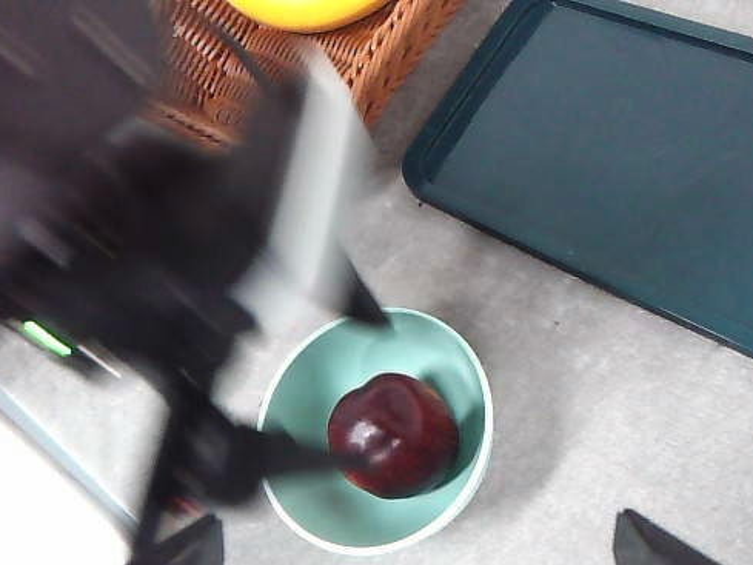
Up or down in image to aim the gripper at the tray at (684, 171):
up
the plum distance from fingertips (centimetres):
19.6
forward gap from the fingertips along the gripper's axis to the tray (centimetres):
28.2
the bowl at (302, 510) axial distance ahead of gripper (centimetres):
18.7
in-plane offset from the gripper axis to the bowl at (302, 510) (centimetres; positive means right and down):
[-5.7, 11.6]
